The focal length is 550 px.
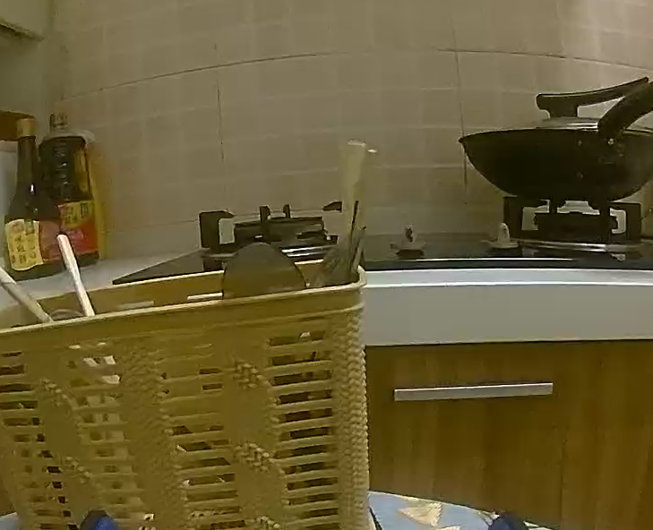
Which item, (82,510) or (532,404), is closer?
(82,510)

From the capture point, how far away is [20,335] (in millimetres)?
208

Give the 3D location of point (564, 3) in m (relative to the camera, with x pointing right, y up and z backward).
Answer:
(0.478, 0.560, -0.967)

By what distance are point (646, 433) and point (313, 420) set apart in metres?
0.418

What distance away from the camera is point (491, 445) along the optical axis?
47.3cm

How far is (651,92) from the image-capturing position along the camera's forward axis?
1.454ft

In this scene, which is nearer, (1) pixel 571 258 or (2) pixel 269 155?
(1) pixel 571 258

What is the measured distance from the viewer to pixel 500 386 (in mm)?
456

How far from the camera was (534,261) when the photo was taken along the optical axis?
52.1cm

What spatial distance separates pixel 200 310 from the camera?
210 mm

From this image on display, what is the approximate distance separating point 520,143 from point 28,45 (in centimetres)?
99.7

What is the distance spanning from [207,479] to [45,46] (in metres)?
1.122

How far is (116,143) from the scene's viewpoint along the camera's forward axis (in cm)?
104.9

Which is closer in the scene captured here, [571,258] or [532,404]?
[532,404]

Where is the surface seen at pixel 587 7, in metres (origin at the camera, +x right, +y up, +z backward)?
(0.528, 0.560, -0.965)

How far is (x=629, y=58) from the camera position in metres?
0.971

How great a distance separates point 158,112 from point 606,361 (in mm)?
912

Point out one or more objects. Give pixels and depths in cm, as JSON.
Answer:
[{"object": "black wok", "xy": [569, 149], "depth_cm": 64.3}]
